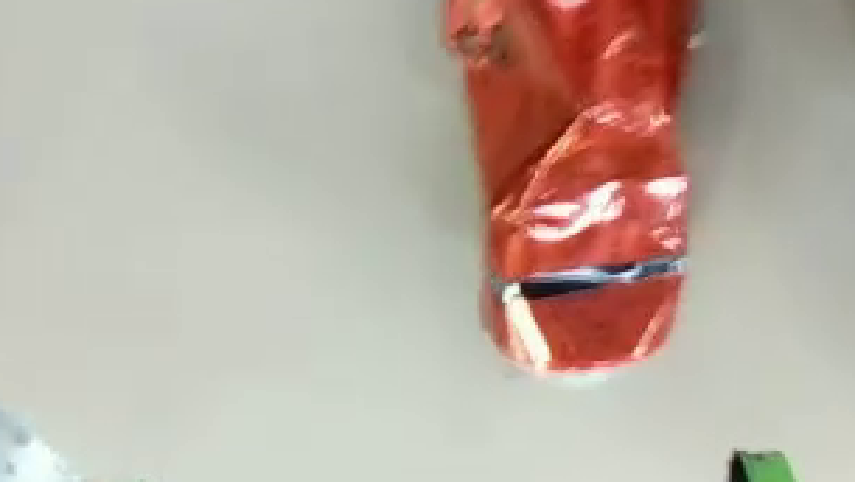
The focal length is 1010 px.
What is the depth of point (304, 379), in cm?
31.8
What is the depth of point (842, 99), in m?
0.23
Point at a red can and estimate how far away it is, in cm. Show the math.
Position in the image: (576, 93)
Edge pixels: (466, 102), (679, 102)
Size in pixels = 679 − 466 = 213 px
True size ≈ 4.6 cm
Depth = focal length × true size ÷ size in pixels = 1010 × 4.6 ÷ 213 = 21.8 cm
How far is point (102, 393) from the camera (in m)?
0.34
